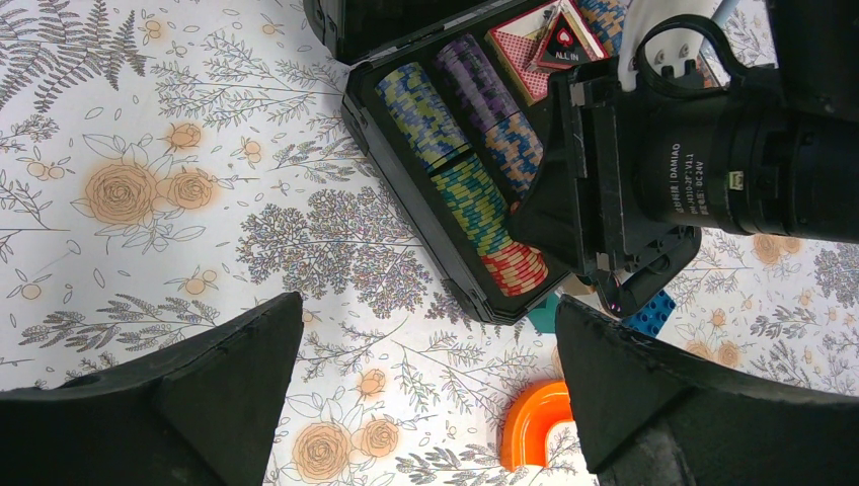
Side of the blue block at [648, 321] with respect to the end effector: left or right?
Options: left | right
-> right
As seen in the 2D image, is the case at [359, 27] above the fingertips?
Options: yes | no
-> yes
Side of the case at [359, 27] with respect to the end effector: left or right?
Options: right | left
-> left
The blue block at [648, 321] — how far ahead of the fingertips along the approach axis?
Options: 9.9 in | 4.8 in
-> 4.8 in
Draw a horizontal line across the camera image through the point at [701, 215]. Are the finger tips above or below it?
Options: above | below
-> below
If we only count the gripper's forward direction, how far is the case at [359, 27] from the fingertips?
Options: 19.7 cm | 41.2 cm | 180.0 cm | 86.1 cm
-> 19.7 cm
